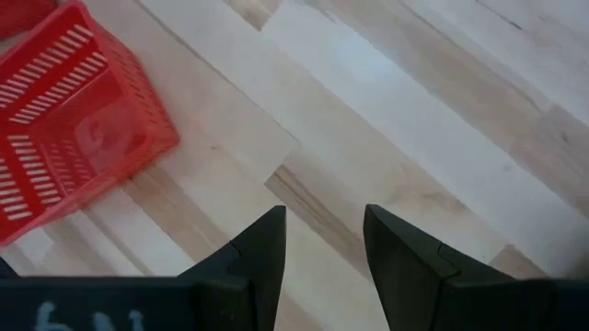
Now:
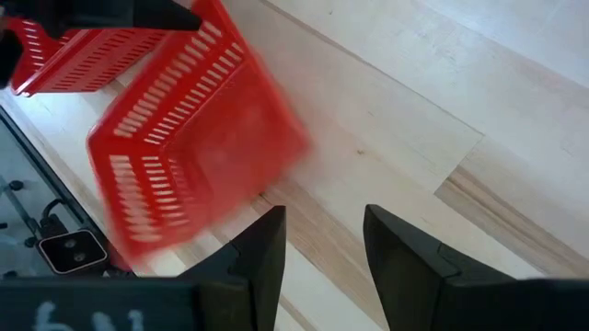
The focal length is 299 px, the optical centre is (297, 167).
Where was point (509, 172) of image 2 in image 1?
[313, 171]
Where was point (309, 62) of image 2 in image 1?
[178, 68]
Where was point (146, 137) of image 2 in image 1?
[13, 117]
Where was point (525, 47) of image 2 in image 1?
[328, 82]
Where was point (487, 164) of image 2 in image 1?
[300, 164]
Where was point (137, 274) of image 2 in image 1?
[0, 252]
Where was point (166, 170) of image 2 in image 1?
[37, 150]
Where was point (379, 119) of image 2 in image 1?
[230, 122]
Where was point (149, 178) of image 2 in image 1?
[18, 157]
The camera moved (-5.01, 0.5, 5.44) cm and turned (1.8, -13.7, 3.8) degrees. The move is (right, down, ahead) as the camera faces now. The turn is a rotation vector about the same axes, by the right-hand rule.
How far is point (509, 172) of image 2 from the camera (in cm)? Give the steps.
Match in image 1: (313, 171)
Lens distortion: small
Corrected for the turn = (313, 171) rotated by (-1.8, 13.7, -3.8) degrees = (388, 177)
Shift in x = 388 - 509 = -121 px
Pixels from centre = 388 - 297 = 91 px
Depth = (focal length · move right - pixels from centre · move ahead) / shift = (299 · (-5.01) - 91 · 5.44) / (-121) = (-1497.99 - 495.04) / (-121) = -1993.03 / (-121) = 16.5 cm
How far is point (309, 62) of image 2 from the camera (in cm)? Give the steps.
Match in image 1: (178, 68)
Lens distortion: small
Corrected for the turn = (178, 68) rotated by (-1.8, 13.7, -3.8) degrees = (250, 89)
Shift in x = 250 - 309 = -59 px
Pixels from centre = 250 - 297 = -47 px
Depth = (focal length · move right - pixels from centre · move ahead) / shift = (299 · (-5.01) - (-47) · 5.44) / (-59) = (-1497.99 - (-255.68)) / (-59) = -1242.31 / (-59) = 21.1 cm
